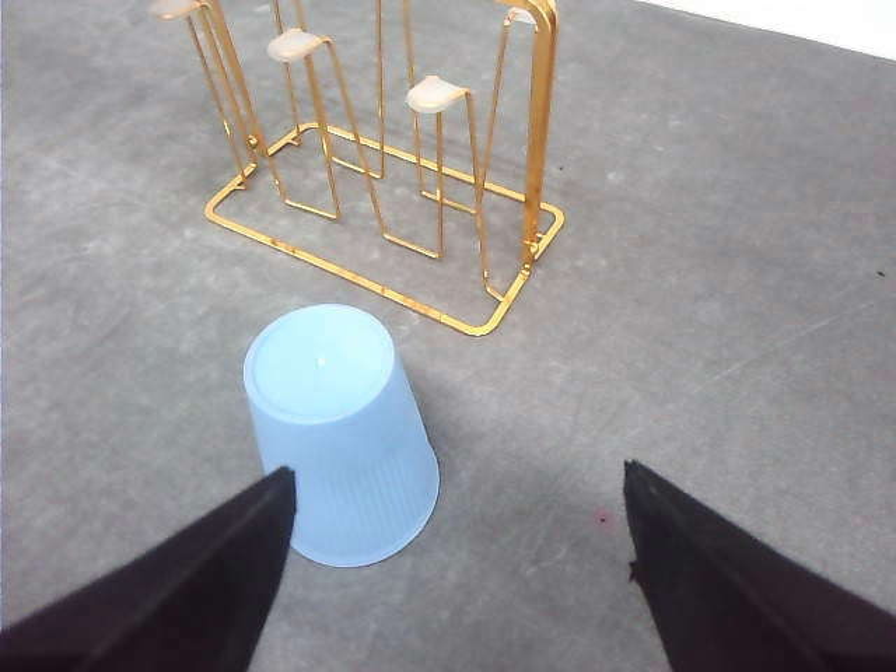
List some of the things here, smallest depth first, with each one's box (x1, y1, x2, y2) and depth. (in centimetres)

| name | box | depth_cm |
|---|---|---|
| light blue cup | [244, 304, 440, 567] | 22.9 |
| gold wire cup rack | [148, 0, 564, 336] | 37.1 |

